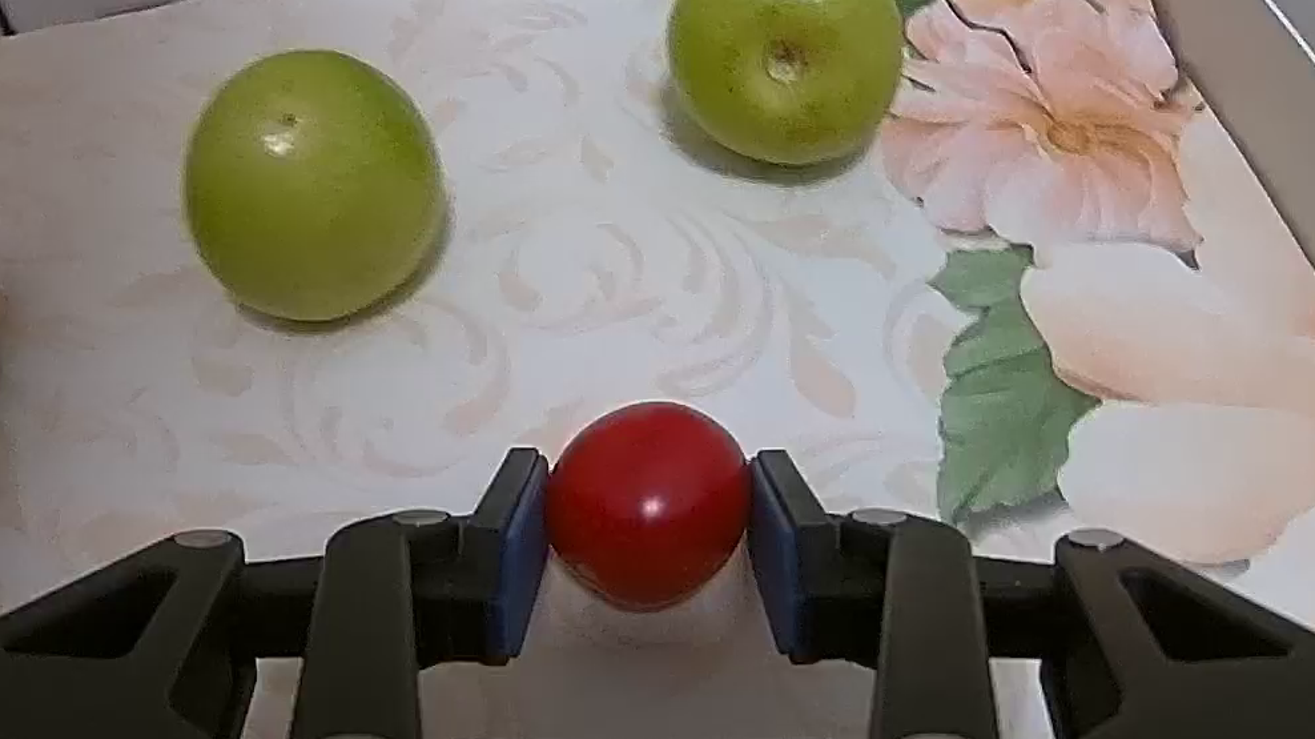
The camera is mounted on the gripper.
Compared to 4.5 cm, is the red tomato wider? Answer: nope
